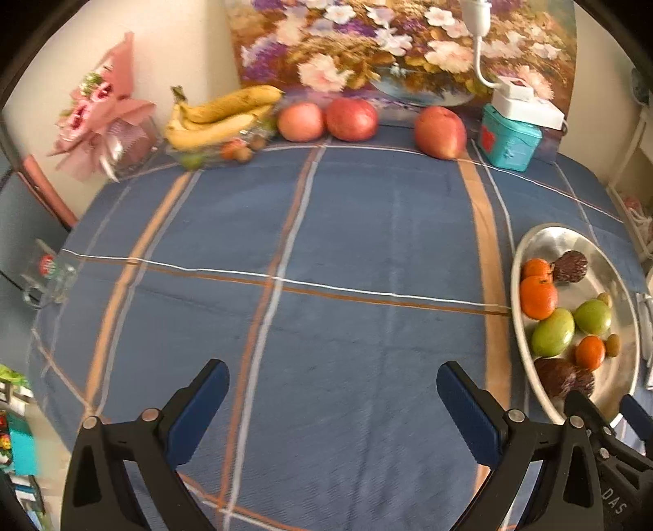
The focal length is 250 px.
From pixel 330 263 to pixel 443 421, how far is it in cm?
16.4

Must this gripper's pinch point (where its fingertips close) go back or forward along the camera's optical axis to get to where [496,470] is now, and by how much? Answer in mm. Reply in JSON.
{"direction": "back", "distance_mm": 89}

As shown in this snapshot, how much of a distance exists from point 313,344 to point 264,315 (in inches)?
1.99

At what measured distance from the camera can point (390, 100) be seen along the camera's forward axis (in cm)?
30.7

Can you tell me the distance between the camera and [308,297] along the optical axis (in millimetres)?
213

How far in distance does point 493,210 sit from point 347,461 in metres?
0.285

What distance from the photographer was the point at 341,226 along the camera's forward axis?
244mm

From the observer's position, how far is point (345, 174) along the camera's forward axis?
0.280m

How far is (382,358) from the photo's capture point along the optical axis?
0.600 feet

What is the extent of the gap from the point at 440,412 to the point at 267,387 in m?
0.134

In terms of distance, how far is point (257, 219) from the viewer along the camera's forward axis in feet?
0.861

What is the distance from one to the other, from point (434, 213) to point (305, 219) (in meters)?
0.135

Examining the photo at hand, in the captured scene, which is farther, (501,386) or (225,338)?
(225,338)

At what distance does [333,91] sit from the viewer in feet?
1.024

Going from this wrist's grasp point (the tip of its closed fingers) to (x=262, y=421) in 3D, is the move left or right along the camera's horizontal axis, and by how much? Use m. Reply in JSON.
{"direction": "left", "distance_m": 0.052}

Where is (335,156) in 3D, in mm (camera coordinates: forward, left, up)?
(300, -7, 172)

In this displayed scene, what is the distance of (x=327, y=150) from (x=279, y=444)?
0.345 m

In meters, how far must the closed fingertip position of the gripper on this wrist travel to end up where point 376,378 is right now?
0.066

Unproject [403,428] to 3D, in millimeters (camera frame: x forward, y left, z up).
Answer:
(156, -53, -103)

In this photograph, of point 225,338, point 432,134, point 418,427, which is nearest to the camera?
point 418,427

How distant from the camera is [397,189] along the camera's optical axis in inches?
10.24

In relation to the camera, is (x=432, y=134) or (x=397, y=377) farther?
(x=432, y=134)

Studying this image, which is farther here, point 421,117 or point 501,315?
point 421,117

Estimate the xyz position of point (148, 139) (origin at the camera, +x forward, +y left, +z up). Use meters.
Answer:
(0.394, 0.426, 0.346)

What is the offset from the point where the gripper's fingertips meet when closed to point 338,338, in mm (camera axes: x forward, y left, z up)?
(64, -6, -5)

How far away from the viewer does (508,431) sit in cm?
5.6

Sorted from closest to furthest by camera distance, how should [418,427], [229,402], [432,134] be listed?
[418,427] → [229,402] → [432,134]
